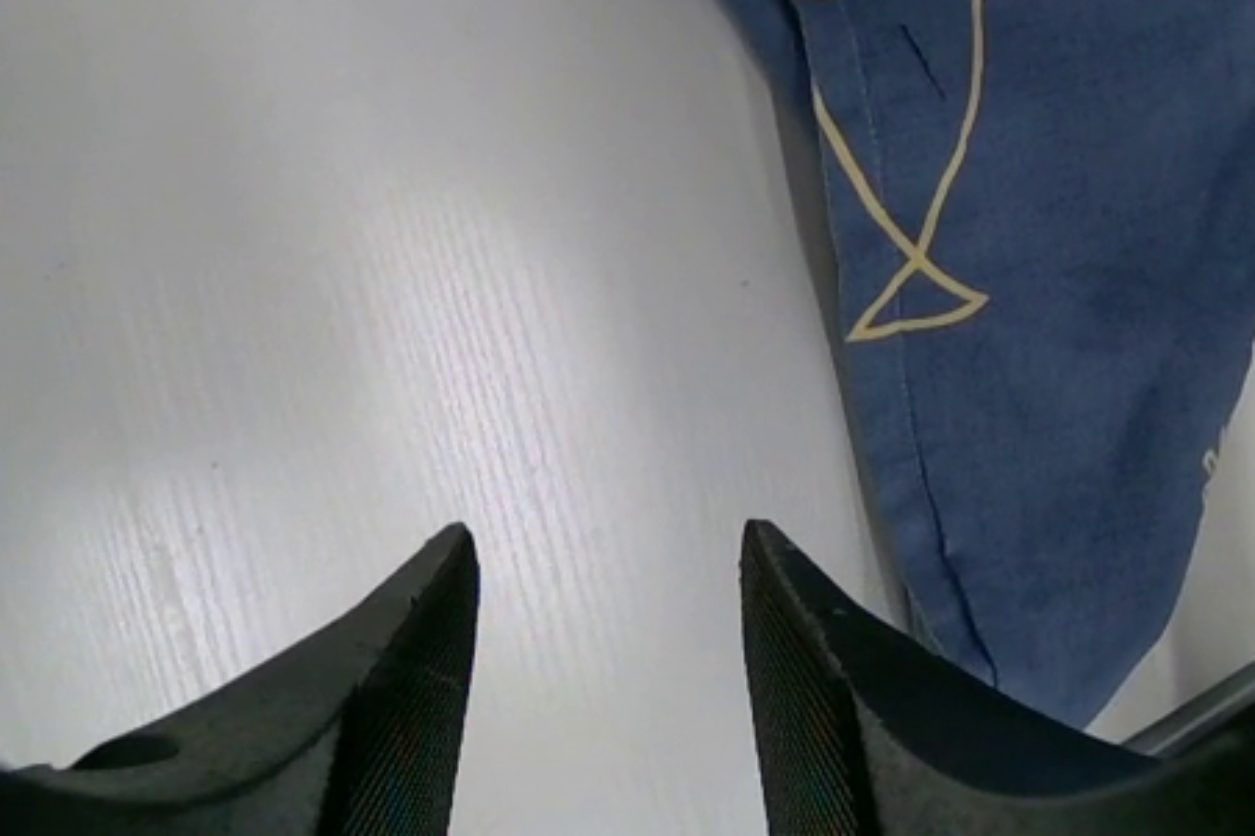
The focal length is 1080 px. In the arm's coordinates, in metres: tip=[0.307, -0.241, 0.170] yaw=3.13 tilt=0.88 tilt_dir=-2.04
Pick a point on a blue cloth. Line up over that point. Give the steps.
Blue cloth: pixel (1062, 215)
Going straight down, the gripper lands at: (331, 417)
Error right in the picture: about 0.251 m
Error up in the picture: about 0.057 m
Picture right, in the arm's axes = (cos(yaw), sin(yaw)) = (cos(3.13), sin(3.13)) = (-1.000, 0.012)
Picture up, in the arm's axes = (-sin(yaw), cos(yaw)) = (-0.012, -1.000)
Move = error right * picture right + error up * picture up = 0.251 * (-1.000, 0.012) + 0.057 * (-0.012, -1.000) = (-0.252, -0.054) m
Goal = tip + move = (0.307, -0.241) + (-0.252, -0.054) = (0.055, -0.295) m
Distance to move = sqrt((-0.252)^2 + (-0.054)^2) = 0.258 m
Lined up before moving (within 0.02 m)? 0.258 >= 0.02, so no
